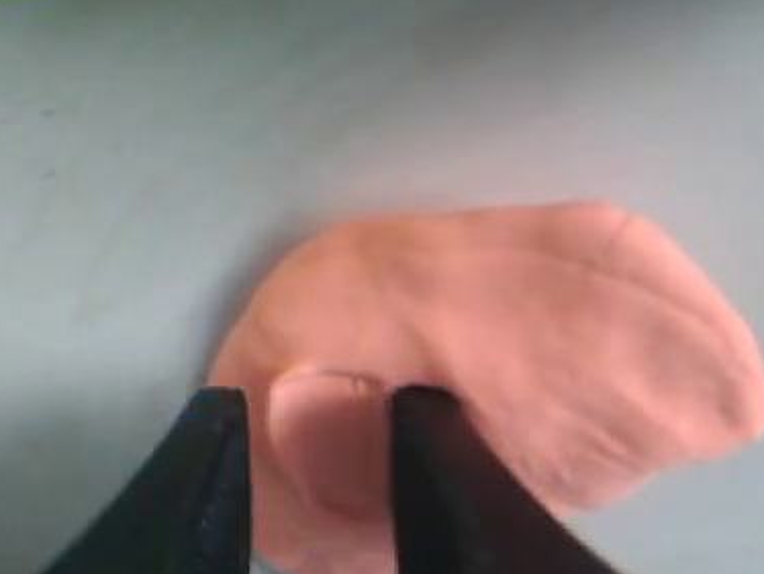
Quick sanity check: is the clay at x=560, y=333 closer than 45 mm to the end effector tips?
yes
